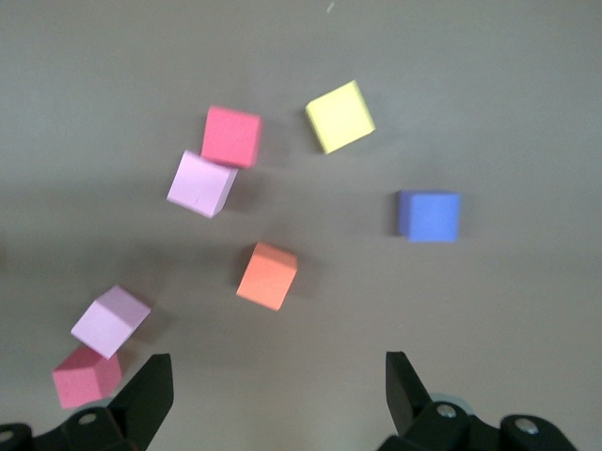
1. i need the depth for the spot at (308,155)
(in mm)
495 millimetres.
2. From where this photo was taken, how far away is the spot at (499,29) (mm)?
459 millimetres.
3. Check: the spot at (168,305) nearer than 200 millimetres to camera? Reply YES or NO.
NO.
4. Is the spot at (352,265) less than 300 millimetres out from the lens? Reply YES or NO.
NO.
5. Report the depth value at the spot at (200,381). (in mm)
566 millimetres.
